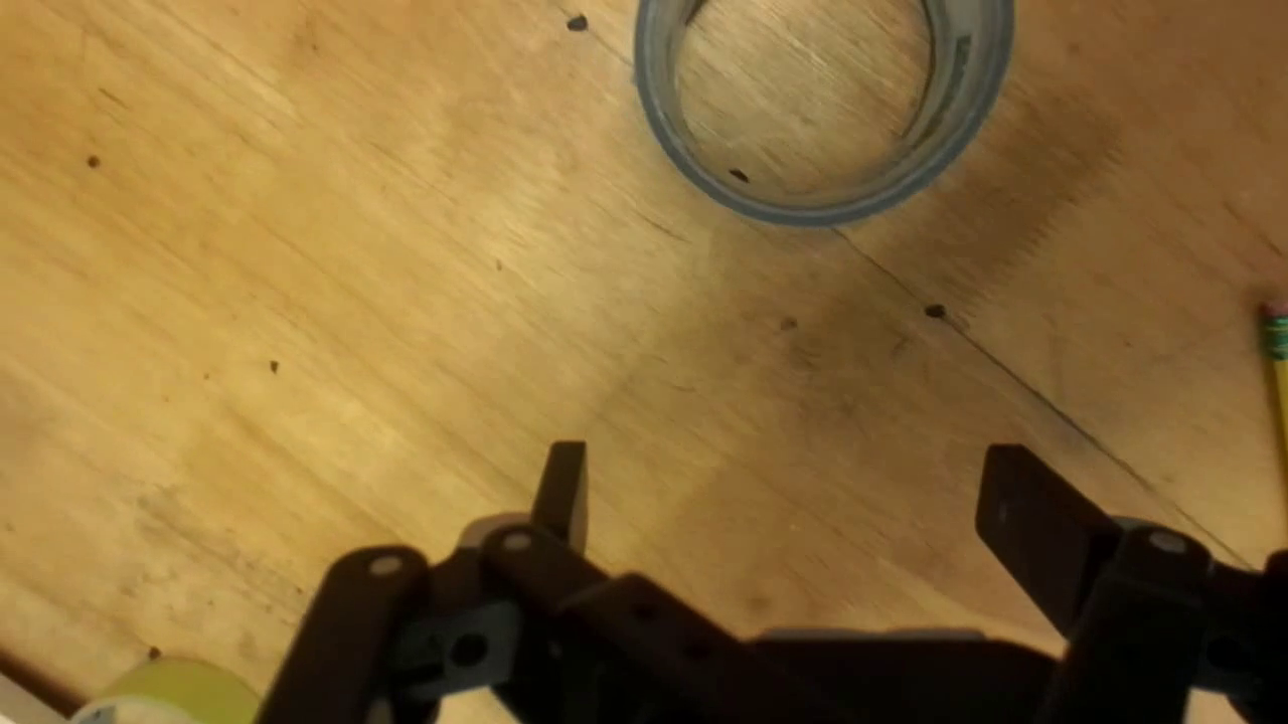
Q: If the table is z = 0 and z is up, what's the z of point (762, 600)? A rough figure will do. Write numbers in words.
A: Zero inches
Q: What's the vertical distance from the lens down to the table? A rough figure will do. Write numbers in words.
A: Ten inches
